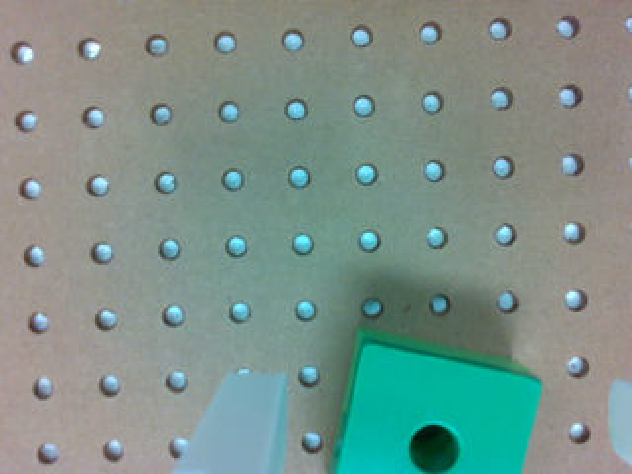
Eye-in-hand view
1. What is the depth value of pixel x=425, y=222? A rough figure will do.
It's roughly 23 cm from the lens.
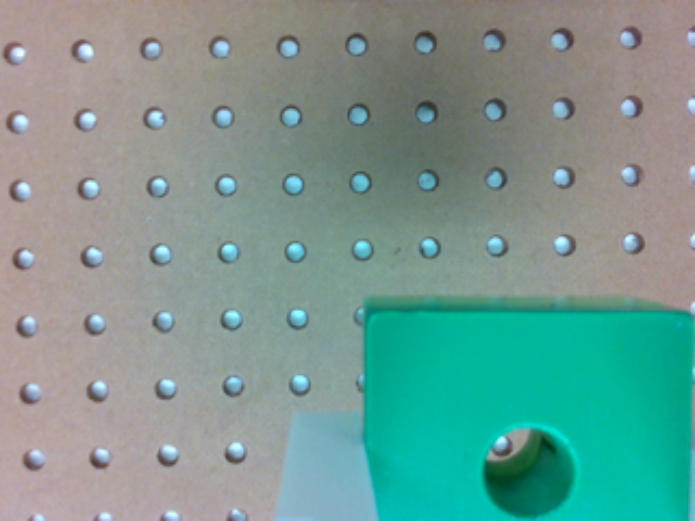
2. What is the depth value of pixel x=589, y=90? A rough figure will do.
It's roughly 25 cm from the lens.
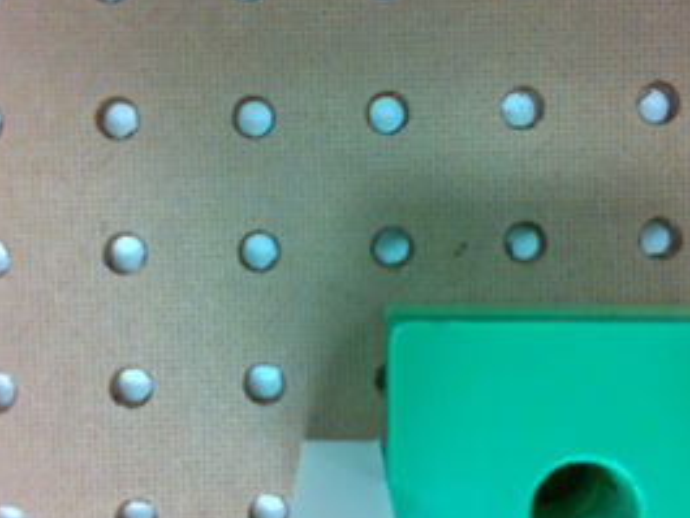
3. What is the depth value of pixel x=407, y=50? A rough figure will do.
It's roughly 15 cm from the lens.
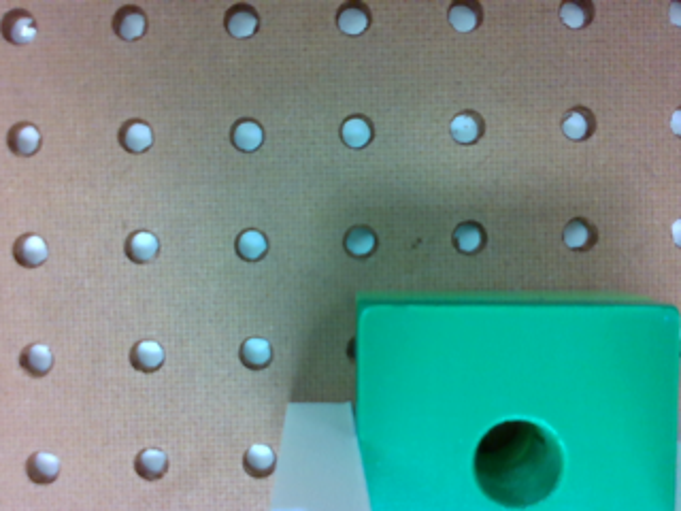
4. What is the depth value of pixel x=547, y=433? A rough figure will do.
It's roughly 13 cm from the lens.
